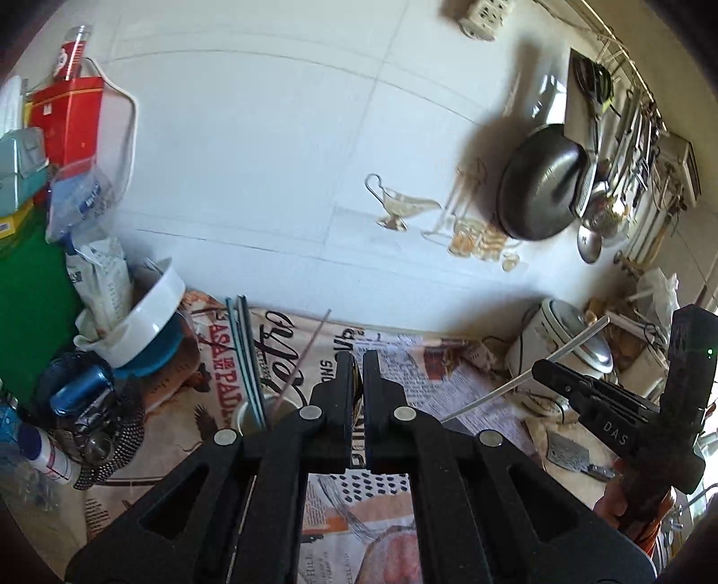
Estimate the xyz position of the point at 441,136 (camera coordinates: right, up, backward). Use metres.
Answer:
(0.122, 0.226, -0.353)

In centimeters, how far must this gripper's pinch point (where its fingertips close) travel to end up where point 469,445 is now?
7.3

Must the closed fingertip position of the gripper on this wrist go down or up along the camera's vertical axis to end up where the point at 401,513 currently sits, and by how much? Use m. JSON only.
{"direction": "down", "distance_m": 0.288}

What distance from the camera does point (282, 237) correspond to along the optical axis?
1.364 feet

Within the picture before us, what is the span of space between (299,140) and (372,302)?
0.32m

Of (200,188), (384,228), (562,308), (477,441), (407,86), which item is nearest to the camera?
(477,441)

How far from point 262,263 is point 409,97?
1.130 feet

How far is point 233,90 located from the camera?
0.878 feet

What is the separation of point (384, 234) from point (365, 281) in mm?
95

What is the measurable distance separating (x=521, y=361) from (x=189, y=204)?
29.04 inches

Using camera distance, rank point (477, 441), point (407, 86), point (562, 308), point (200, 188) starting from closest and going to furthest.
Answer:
1. point (477, 441)
2. point (407, 86)
3. point (200, 188)
4. point (562, 308)

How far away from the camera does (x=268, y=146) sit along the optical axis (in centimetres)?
32.9

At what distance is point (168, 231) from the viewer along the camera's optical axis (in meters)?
0.37

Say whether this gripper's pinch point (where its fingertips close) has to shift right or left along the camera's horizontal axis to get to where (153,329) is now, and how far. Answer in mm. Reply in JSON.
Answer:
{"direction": "left", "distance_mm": 254}

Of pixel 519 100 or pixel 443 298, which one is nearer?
pixel 519 100

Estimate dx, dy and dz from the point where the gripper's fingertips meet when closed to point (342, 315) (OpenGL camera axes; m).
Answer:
(-0.033, -0.015, -0.400)

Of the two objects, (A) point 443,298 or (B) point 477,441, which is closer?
(B) point 477,441

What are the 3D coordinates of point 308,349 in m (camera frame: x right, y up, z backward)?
(-0.094, -0.113, -0.500)

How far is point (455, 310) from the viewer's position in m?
0.58

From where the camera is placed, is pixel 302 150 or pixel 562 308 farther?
pixel 562 308

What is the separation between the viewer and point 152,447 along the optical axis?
0.828 ft

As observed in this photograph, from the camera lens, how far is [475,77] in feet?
0.97

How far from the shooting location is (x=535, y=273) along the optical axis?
555 millimetres

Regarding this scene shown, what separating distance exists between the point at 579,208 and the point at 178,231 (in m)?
0.65

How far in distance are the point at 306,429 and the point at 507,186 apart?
43.0cm

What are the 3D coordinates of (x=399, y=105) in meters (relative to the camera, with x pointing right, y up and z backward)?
(0.055, 0.253, -0.319)

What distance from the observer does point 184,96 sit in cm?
25.2
